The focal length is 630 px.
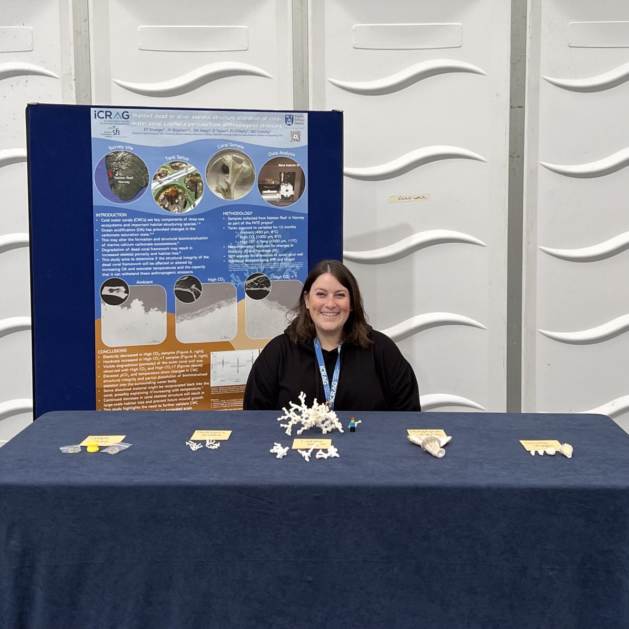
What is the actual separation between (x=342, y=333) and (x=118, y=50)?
74.5 inches

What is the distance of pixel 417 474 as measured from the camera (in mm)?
1366

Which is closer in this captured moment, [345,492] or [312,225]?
[345,492]

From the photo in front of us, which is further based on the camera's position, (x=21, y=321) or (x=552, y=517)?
(x=21, y=321)

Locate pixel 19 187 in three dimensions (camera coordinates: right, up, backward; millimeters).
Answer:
(-1473, 633, -3129)

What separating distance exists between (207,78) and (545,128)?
174 cm

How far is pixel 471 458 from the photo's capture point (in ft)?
4.82

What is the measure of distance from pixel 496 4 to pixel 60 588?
125 inches

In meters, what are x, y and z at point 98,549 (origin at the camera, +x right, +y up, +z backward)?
(-0.46, -0.51, -1.35)

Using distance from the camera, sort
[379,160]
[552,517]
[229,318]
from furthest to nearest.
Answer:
[379,160] → [229,318] → [552,517]

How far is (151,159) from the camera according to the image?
2.61 metres

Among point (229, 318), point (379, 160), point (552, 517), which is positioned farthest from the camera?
point (379, 160)

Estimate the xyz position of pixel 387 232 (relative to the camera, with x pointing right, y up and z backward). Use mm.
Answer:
(378, 428, -3265)

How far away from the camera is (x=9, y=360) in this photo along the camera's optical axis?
3206 mm

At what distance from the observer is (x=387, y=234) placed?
327 centimetres

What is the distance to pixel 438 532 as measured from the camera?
134cm

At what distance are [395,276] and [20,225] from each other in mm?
1923

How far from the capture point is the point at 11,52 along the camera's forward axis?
121 inches

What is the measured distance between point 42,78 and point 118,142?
0.86 meters

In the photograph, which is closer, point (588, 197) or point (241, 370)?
point (241, 370)

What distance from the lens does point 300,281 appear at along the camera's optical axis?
2.81 m

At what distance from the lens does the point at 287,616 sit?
1.34 m

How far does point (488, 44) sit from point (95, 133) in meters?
1.99
